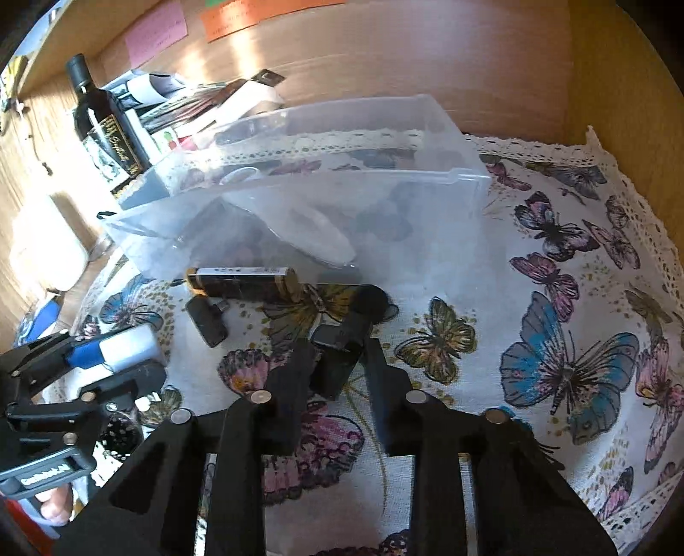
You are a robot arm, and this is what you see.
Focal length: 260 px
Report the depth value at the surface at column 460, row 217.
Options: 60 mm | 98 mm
98 mm

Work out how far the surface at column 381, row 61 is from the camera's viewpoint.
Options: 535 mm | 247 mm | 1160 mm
247 mm

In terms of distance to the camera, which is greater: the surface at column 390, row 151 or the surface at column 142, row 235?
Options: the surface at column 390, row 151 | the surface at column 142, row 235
the surface at column 390, row 151

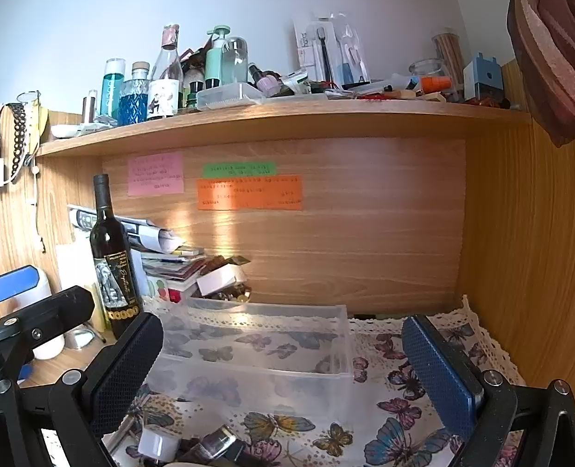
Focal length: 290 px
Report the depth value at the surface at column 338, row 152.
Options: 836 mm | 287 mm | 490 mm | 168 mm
490 mm

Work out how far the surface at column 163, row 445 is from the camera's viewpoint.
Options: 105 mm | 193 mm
193 mm

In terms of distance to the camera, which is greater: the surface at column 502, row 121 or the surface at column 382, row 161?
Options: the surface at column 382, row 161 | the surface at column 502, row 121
the surface at column 382, row 161

